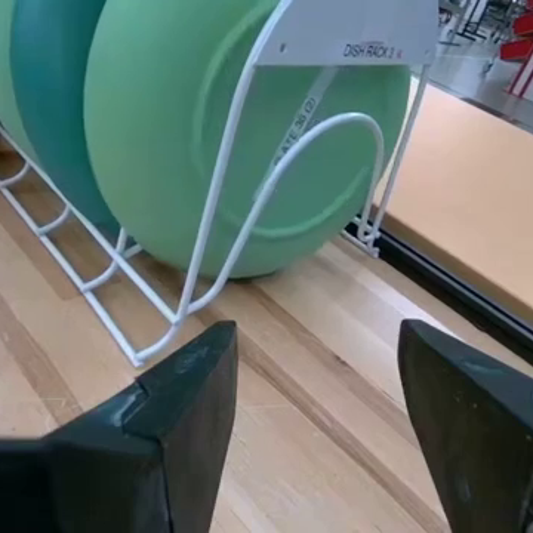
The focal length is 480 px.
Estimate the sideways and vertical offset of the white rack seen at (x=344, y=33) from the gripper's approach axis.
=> 2.4 centimeters right and 8.0 centimeters up.
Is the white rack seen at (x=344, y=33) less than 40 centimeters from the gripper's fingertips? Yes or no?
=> Yes.
